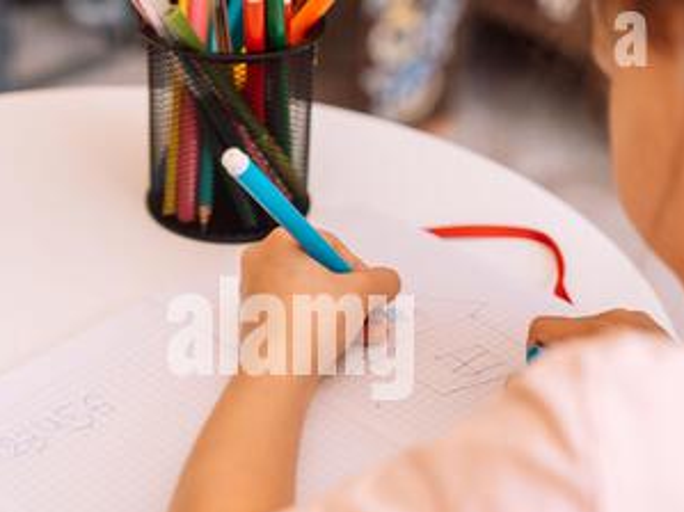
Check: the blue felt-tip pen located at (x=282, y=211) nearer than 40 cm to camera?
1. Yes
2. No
2. No
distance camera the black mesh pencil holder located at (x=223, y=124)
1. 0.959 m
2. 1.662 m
1. 0.959 m
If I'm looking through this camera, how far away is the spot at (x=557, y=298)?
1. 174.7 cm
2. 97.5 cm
2. 97.5 cm
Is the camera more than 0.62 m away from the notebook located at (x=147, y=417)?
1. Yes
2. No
1. Yes
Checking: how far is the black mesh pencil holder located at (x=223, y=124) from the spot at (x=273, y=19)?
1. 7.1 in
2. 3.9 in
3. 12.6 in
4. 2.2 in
4. 2.2 in
